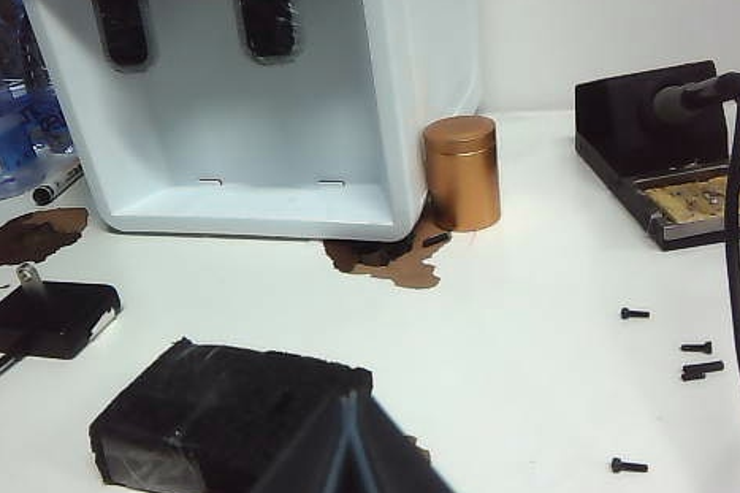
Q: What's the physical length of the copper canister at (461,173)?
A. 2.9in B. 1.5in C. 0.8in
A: A
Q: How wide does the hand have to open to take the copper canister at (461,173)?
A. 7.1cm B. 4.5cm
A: B
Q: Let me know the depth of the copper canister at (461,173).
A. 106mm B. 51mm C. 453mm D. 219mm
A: C
